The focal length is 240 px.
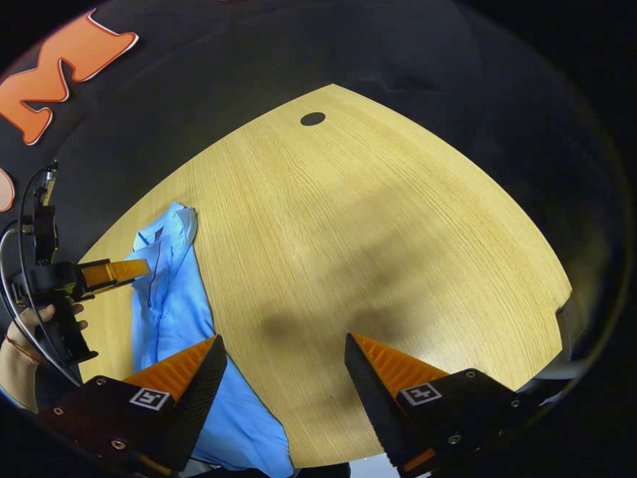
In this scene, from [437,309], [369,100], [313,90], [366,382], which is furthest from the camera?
[313,90]

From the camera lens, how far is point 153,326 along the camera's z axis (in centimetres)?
28.3

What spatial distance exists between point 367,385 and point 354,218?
0.221 meters

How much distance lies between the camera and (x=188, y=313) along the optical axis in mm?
281

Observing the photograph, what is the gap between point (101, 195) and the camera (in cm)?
40.6

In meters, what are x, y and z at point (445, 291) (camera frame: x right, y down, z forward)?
(0.135, 0.060, 0.213)

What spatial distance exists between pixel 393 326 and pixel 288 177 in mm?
283

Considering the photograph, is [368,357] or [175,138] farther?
[175,138]

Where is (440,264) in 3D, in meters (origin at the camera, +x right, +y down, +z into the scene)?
(0.133, 0.030, 0.228)

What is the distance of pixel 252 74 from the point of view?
1.193 feet

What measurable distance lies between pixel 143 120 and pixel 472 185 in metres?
0.597

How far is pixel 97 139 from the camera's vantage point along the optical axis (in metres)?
0.278

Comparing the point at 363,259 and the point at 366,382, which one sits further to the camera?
the point at 363,259

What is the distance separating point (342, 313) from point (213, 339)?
0.469 feet

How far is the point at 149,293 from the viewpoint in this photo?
294mm

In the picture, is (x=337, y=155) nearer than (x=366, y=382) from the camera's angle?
No

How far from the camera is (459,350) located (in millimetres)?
179

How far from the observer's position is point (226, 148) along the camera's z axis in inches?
18.63

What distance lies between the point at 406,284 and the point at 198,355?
0.205 meters

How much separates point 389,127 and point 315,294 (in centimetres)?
32.6

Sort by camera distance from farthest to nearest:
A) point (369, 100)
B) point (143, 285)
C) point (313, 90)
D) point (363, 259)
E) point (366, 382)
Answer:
point (313, 90) > point (369, 100) > point (143, 285) > point (363, 259) > point (366, 382)

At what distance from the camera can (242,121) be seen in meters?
0.486

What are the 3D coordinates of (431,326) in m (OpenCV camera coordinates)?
(0.118, 0.097, 0.202)
